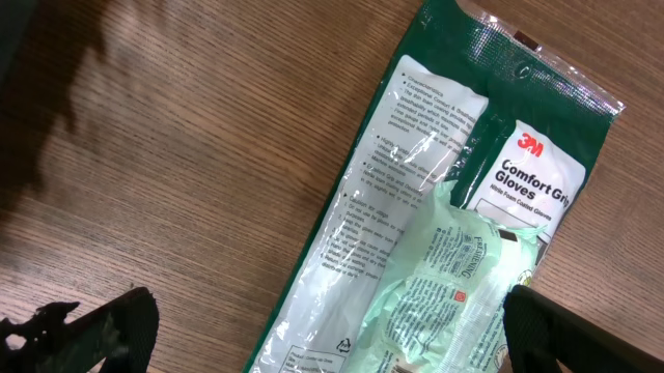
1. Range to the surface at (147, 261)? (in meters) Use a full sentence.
The camera is separated from the surface at (147, 261) by 0.17 meters.
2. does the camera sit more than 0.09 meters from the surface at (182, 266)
Yes.
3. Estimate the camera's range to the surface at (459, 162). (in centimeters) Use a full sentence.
Along the camera's viewing axis, the surface at (459, 162) is 18 centimeters out.
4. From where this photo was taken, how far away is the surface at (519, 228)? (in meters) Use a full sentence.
The range from the camera to the surface at (519, 228) is 0.19 meters.
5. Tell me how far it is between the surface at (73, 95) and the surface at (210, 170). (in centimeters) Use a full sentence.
A straight line from the surface at (73, 95) to the surface at (210, 170) would be 7 centimeters long.
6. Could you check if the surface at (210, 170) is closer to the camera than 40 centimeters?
Yes.
